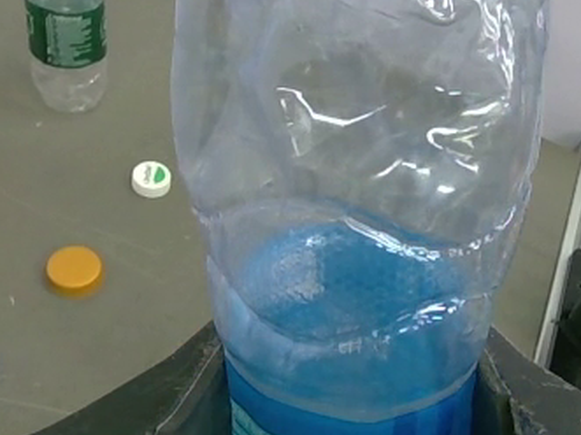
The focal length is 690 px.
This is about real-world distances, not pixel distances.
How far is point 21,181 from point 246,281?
0.530 metres

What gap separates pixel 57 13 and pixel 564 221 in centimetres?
51.0

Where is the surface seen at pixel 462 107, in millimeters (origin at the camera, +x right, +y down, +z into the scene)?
(23, -14, 89)

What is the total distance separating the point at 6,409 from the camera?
0.453 meters

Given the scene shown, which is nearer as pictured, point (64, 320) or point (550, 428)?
point (550, 428)

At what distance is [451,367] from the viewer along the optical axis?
9.7 cm

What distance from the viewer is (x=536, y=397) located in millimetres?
89

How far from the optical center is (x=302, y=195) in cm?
9.1

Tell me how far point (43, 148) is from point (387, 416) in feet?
1.868

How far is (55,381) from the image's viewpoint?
18.58 inches

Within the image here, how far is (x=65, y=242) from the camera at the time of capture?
1.799 feet

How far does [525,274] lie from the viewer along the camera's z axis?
62.5cm

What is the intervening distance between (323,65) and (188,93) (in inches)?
0.89

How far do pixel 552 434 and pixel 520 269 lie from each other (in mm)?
584

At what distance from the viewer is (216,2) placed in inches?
3.73

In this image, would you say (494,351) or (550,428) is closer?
(550,428)

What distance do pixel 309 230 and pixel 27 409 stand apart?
42.2 centimetres

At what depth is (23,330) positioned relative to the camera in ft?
1.615

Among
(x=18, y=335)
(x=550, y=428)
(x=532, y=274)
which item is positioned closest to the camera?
(x=550, y=428)

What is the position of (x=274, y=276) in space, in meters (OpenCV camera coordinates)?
(-0.002, 0.008, 0.094)

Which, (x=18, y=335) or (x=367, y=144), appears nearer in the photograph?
(x=367, y=144)

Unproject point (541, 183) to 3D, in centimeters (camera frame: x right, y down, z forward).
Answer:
(27.0, -3.7, 71.9)

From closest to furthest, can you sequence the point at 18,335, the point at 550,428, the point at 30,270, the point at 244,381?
the point at 550,428 → the point at 244,381 → the point at 18,335 → the point at 30,270
